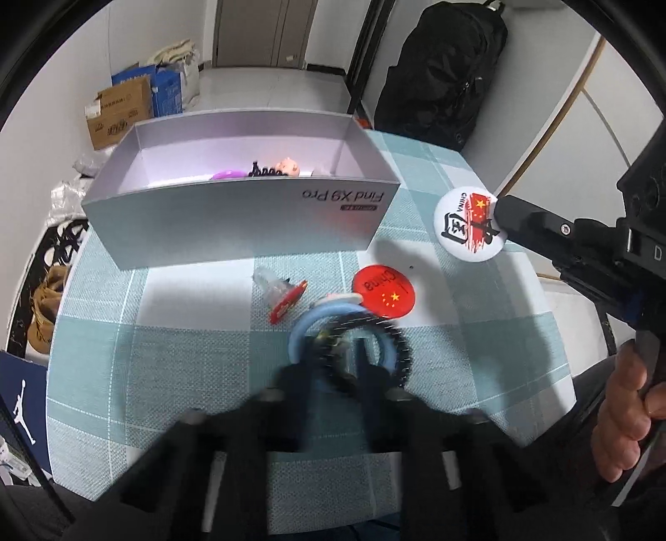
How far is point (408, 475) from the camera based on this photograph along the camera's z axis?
0.050 meters

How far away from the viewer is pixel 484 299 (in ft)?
0.606

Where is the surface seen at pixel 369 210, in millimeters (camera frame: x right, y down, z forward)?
(22, -43, 147)

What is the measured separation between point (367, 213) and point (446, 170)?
213 millimetres

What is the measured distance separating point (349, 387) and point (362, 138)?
16.5 cm

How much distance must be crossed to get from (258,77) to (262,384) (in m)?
2.146

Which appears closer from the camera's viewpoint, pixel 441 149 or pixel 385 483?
pixel 385 483

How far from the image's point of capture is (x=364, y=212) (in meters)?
0.147

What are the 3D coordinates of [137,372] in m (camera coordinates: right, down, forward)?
(-0.107, 0.048, 0.105)

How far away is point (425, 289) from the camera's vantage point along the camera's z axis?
0.176m

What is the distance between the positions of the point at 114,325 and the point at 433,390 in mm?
199

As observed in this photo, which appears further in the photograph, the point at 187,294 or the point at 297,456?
the point at 187,294

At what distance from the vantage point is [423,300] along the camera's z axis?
171 millimetres

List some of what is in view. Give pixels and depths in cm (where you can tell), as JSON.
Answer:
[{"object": "grey box", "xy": [233, 220], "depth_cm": 12.7}, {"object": "black bracelet", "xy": [401, 354]}, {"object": "desk", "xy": [175, 374], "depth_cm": 11.2}, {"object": "white badge", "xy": [469, 224], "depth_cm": 11.5}, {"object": "closed door", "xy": [266, 31]}, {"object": "floor", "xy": [266, 89], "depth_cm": 128.3}]

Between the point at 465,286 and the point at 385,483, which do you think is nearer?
the point at 385,483

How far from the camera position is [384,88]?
51.4 cm

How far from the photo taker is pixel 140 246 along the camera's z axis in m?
0.119

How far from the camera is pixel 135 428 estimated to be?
89mm
